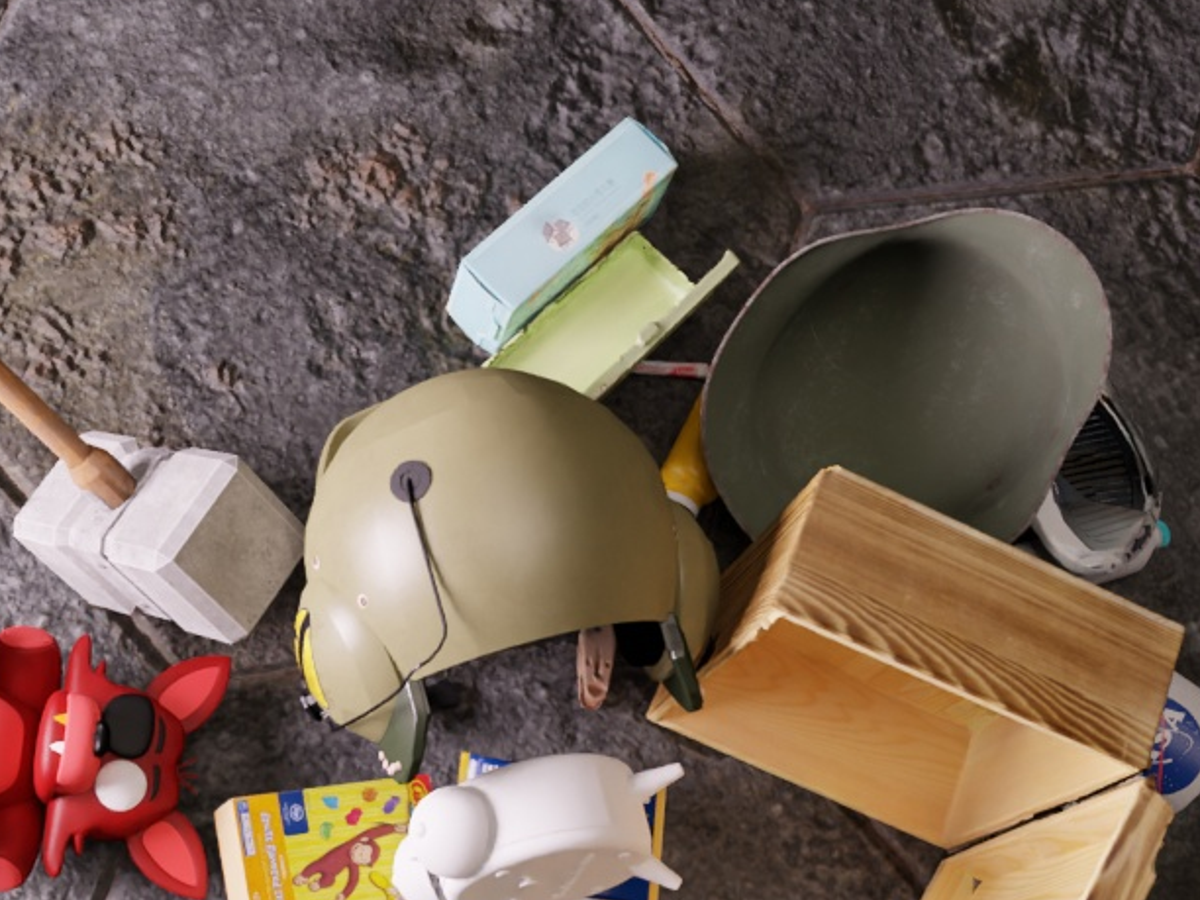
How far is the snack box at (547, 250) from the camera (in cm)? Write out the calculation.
Endpoints: (456, 324), (664, 143)
Physical size ~ 18.9 cm
Size in pixels = sqrt((664 - 456)**2 + (324 - 143)**2) = 276 px
Focal length ~ 1800 px
Distance from the camera = focal length * physical size / size in pixels = 1800 * 18.9 / 276 = 123.3 cm
